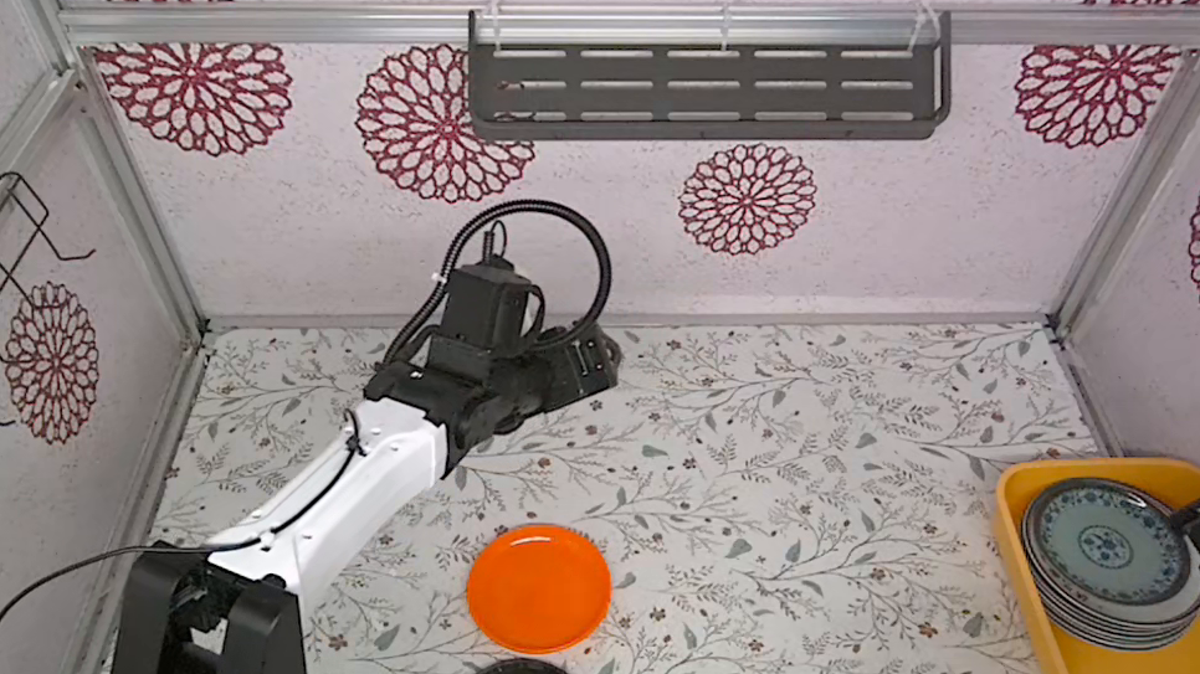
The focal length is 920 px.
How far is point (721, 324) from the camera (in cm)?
125.5
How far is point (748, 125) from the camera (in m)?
0.960
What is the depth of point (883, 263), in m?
1.237
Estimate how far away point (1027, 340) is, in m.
1.231
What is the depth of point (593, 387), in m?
0.813
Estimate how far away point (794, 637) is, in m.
0.955
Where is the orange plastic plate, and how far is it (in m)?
(536, 588), 0.999 m
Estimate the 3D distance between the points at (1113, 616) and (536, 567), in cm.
58.3
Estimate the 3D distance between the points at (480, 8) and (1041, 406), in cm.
81.9
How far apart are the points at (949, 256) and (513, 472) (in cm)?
64.7
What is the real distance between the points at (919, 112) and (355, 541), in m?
0.739
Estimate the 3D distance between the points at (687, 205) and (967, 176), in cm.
34.3
